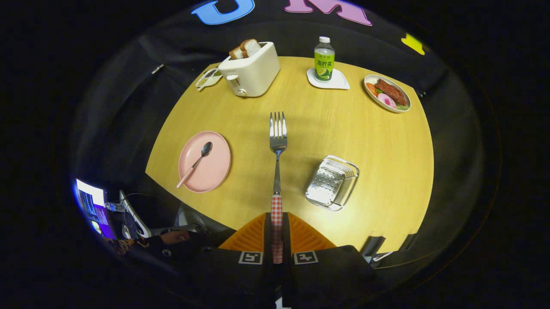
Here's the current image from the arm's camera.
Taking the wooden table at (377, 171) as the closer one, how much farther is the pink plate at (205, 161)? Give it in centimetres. 10.2
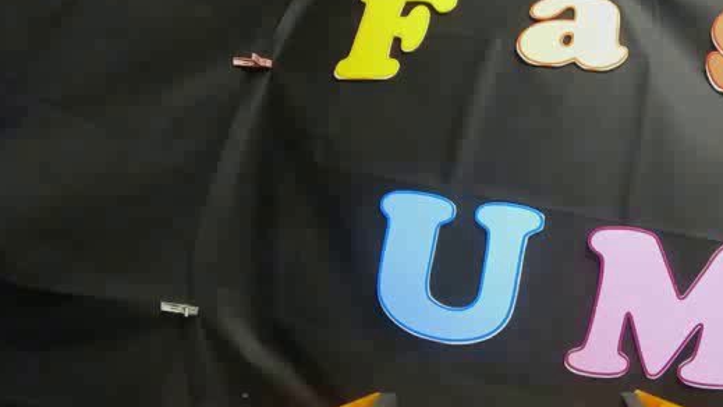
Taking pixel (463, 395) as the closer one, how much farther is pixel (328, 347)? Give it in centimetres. 18.2
